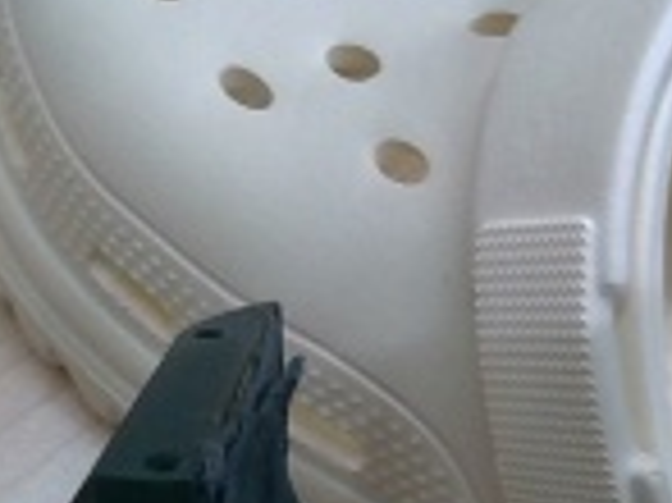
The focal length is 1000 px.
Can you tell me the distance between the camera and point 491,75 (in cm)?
14.4

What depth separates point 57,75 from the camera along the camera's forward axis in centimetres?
15.9

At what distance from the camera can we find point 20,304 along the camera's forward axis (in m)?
0.180

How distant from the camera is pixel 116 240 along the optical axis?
0.156 metres

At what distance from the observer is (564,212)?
115 mm

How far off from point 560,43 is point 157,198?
0.205 ft

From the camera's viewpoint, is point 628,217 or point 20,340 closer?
point 628,217

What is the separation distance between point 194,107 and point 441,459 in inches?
2.48

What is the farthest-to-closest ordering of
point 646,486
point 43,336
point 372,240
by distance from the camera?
point 43,336 → point 372,240 → point 646,486

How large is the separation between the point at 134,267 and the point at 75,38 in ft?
0.116

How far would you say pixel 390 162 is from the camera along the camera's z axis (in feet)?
0.472

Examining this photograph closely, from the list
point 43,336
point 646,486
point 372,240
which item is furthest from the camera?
point 43,336

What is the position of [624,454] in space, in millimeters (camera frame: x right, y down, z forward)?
(34, 24, 112)

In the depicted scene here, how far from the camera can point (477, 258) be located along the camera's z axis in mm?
122

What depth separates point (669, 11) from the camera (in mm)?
120

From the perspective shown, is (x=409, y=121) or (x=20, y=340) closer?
(x=409, y=121)

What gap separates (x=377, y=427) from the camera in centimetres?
14.0

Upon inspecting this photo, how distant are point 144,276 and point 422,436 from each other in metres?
0.050

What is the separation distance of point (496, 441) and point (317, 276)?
3.5 cm

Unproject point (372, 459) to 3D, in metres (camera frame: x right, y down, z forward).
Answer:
(0.005, 0.030, 0.143)

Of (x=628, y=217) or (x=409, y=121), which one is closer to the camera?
(x=628, y=217)

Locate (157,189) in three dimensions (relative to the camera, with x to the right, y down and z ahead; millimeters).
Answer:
(-26, -9, 152)

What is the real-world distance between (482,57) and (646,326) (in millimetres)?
52
